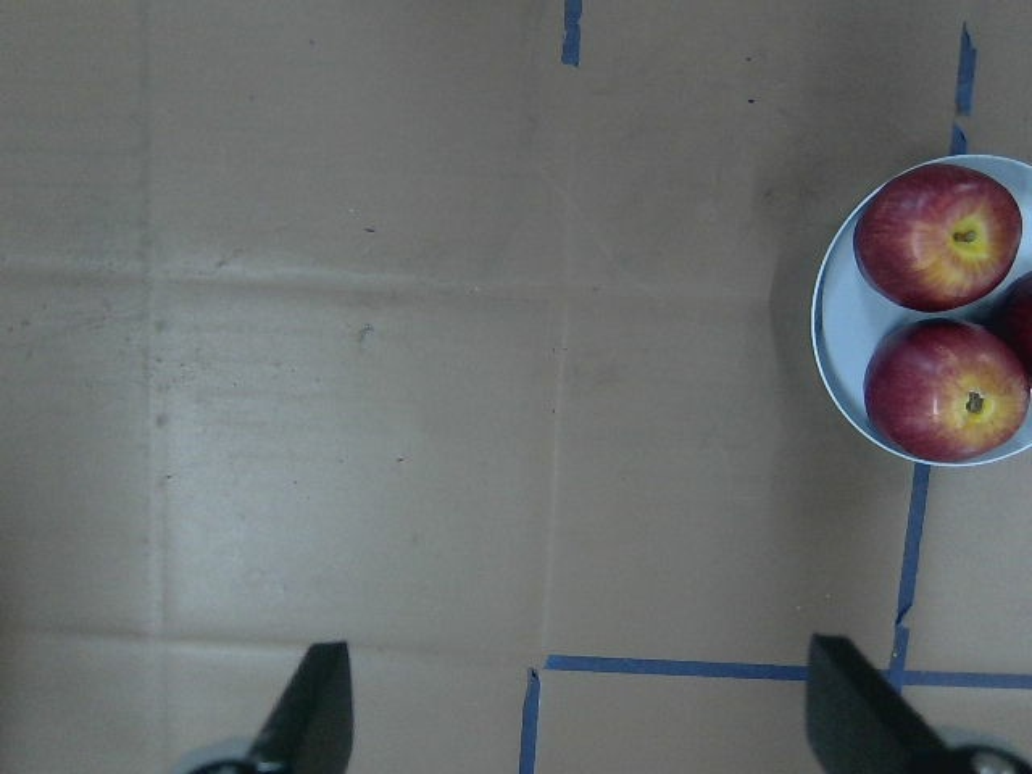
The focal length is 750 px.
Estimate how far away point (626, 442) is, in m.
0.467
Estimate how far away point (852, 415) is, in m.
0.448
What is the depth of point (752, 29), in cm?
43.9
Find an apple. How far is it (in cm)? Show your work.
Position in the image: (937, 234)
Endpoints: (913, 309), (960, 167)
Span in the image = sqrt((960 - 913)^2 + (309 - 167)^2) = 150 px
Actual span: about 7.7 cm
Distance = focal length * actual span / span in the image = 750 * 7.7 / 150 = 38.5 cm
